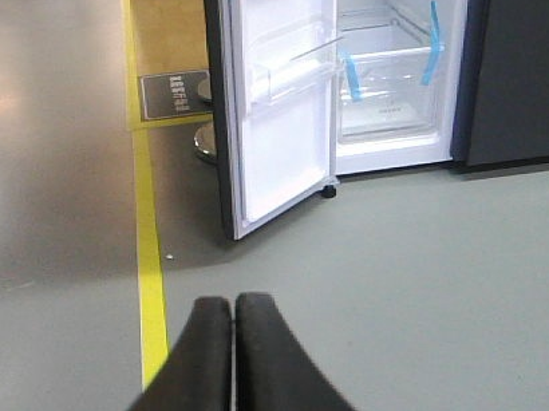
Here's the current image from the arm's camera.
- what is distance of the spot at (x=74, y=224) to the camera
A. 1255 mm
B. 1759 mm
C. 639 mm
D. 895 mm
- B
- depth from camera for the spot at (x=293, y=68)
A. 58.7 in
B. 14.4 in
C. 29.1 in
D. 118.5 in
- A
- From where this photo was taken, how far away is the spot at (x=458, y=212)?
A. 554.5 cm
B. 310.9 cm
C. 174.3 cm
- C
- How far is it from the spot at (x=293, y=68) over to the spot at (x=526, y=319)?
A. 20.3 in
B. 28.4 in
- B
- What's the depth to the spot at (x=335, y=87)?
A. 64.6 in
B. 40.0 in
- A
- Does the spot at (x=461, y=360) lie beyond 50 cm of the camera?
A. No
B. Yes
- B
